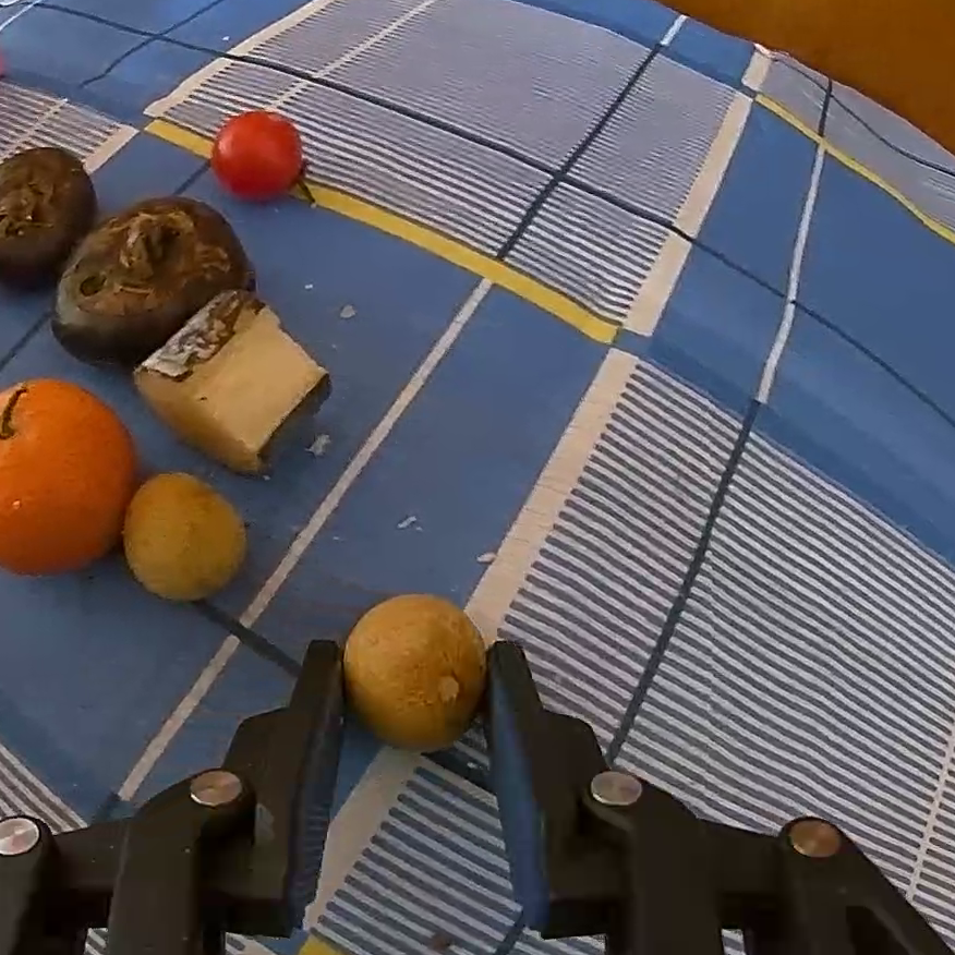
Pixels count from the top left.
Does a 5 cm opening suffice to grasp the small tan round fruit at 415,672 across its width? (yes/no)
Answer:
yes
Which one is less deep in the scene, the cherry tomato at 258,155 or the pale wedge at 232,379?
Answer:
the pale wedge
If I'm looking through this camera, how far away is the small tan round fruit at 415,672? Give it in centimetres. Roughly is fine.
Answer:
about 11 cm
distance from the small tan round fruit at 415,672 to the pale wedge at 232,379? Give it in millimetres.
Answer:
about 62 mm
